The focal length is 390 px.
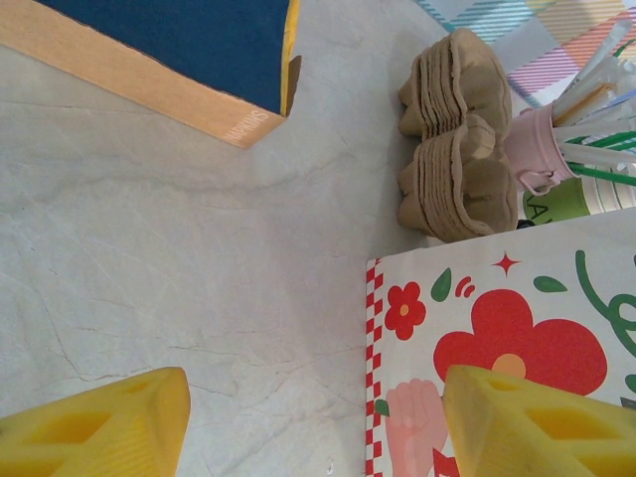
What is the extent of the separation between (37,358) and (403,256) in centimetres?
26.0

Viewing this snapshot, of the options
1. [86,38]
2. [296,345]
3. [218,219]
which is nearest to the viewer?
[86,38]

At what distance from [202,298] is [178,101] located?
0.129 m

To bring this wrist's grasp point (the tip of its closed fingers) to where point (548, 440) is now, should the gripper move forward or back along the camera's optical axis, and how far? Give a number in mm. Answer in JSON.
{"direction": "back", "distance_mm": 34}

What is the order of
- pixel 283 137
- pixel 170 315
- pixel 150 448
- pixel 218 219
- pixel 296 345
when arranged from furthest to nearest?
1. pixel 283 137
2. pixel 296 345
3. pixel 218 219
4. pixel 170 315
5. pixel 150 448

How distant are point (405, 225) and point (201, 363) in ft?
0.786

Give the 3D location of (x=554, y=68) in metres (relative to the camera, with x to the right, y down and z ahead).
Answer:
(0.420, -0.299, 0.671)

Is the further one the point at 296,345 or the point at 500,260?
the point at 296,345

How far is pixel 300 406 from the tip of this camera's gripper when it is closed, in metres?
0.219

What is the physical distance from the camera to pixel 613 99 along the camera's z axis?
0.358 m

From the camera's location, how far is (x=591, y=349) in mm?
210

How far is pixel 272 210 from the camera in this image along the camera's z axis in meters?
0.311

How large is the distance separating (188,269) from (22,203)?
98 mm

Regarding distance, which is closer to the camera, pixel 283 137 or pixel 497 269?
pixel 497 269

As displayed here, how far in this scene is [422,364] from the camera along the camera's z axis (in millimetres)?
293

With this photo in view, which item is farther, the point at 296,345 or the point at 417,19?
the point at 417,19

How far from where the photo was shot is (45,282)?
20.8 centimetres

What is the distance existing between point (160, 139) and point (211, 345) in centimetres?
14.3

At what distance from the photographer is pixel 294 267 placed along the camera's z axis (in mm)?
313

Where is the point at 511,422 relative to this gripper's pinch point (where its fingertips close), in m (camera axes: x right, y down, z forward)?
(0.032, -0.005, -0.029)

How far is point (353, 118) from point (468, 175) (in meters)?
0.135

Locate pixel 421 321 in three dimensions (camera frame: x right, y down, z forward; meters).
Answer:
(0.085, 0.063, 0.302)

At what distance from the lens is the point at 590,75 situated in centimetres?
37.5

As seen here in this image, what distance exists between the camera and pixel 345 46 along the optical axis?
16.01 inches

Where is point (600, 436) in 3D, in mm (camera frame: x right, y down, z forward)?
(46, 32, 62)

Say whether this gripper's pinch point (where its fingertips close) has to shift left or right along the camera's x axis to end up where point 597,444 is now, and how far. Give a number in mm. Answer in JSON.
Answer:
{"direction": "right", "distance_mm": 42}

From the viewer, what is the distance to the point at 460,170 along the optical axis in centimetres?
34.3
